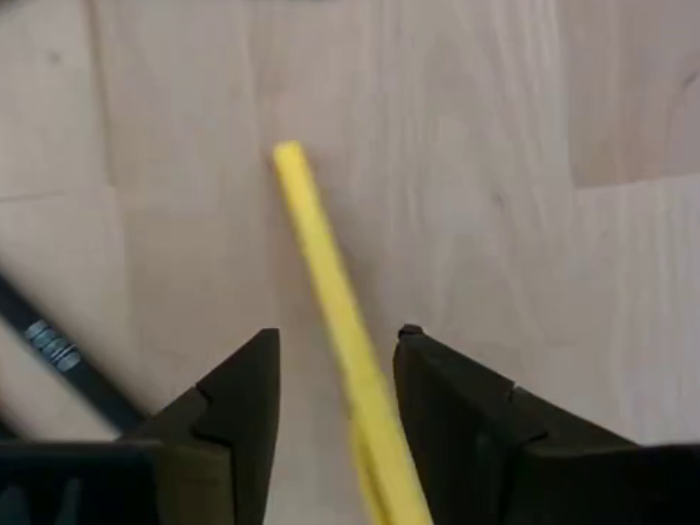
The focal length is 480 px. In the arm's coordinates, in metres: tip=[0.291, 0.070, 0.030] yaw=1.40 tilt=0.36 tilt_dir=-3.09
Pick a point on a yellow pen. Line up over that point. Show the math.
Yellow pen: at (328, 314)
Where the gripper would land: (333, 328)
Offset right in the picture ~ -0.002 m
Offset up in the picture ~ 0.005 m
Picture right, in the arm's axes = (cos(yaw), sin(yaw)) = (cos(1.40), sin(1.40)) = (0.170, 0.985)
Picture up, in the arm's axes = (-sin(yaw), cos(yaw)) = (-0.985, 0.170)
Move = offset right * picture right + offset up * picture up = -0.002 * (0.170, 0.985) + 0.005 * (-0.985, 0.170) = (-0.005, -0.001) m
Goal = tip + move = (0.291, 0.070) + (-0.005, -0.001) = (0.286, 0.069) m
Length of the move = sqrt((-0.005)**2 + (-0.001)**2) = 0.005 m
Lined up to begin with (within 0.02 m)? 0.005 < 0.02, so yes
